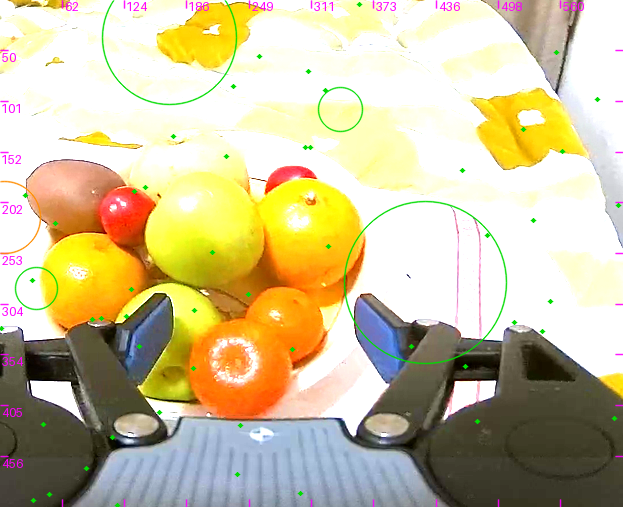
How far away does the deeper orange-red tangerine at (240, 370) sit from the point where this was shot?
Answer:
151mm
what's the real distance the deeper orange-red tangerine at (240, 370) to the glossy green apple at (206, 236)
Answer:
60mm
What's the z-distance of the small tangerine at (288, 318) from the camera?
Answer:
193mm
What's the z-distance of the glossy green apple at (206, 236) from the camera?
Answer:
176mm
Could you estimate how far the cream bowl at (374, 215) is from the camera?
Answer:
235mm
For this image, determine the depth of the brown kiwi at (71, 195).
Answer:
202mm
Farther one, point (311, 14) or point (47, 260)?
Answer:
Point (311, 14)
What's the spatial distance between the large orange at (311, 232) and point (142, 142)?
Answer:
512mm
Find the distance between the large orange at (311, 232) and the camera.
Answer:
210mm
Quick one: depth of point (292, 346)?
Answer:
193mm
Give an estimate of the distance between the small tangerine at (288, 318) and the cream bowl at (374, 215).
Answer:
80mm
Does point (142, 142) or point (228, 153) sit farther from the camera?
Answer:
Point (142, 142)
